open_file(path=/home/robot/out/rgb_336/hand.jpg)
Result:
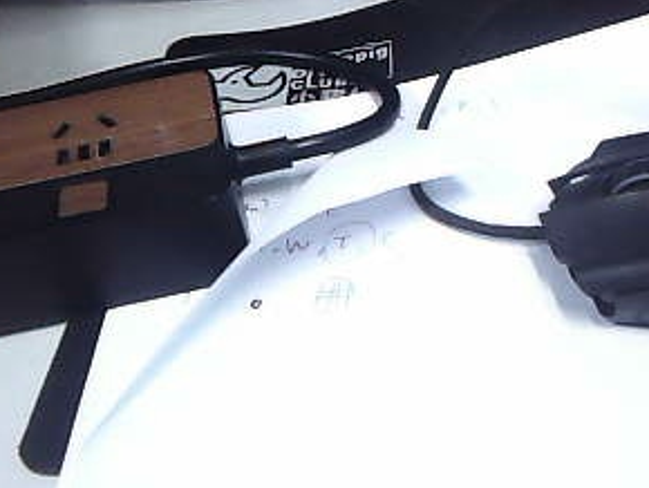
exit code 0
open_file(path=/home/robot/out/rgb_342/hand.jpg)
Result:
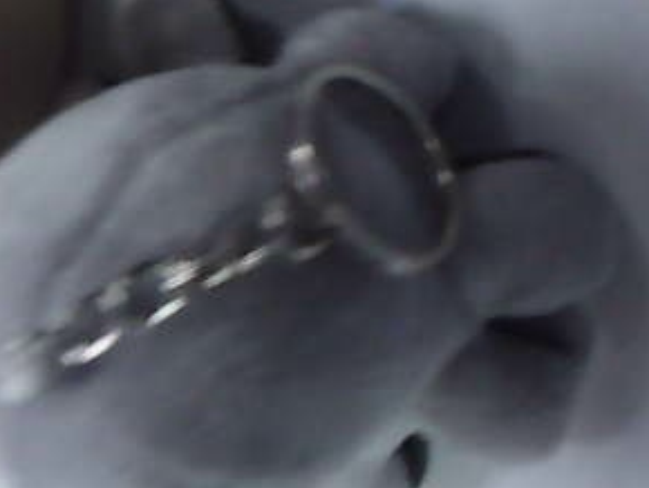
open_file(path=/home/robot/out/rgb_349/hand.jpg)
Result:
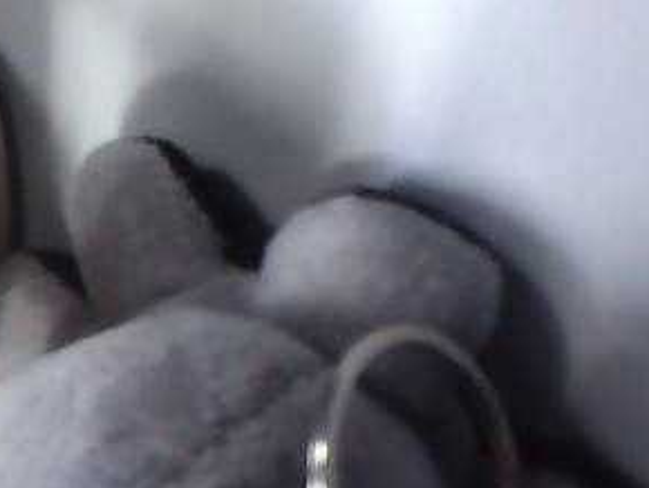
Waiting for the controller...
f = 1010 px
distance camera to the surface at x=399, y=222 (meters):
0.096
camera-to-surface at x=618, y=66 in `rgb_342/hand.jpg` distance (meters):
0.126
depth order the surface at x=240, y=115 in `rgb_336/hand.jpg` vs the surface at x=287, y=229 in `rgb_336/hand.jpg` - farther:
surface at x=240, y=115 in `rgb_336/hand.jpg`
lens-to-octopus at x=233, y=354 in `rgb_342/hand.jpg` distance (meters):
0.102
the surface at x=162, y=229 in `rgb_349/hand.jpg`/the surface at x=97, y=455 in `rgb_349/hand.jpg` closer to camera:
surface at x=97, y=455 in `rgb_349/hand.jpg`
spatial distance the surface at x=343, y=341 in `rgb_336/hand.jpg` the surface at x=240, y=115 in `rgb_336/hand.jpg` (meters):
0.121
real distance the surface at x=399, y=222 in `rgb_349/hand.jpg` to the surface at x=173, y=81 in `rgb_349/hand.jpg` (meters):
0.037
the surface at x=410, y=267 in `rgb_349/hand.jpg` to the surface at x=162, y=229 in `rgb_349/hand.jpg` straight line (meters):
0.029
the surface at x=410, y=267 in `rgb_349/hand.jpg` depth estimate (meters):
0.093
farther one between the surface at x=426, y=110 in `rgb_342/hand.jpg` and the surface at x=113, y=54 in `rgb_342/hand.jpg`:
surface at x=113, y=54 in `rgb_342/hand.jpg`
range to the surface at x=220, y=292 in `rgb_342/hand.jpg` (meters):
0.101
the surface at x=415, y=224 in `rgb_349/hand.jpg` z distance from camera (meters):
0.097
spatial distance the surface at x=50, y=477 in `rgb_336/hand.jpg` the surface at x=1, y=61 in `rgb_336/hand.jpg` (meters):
0.218
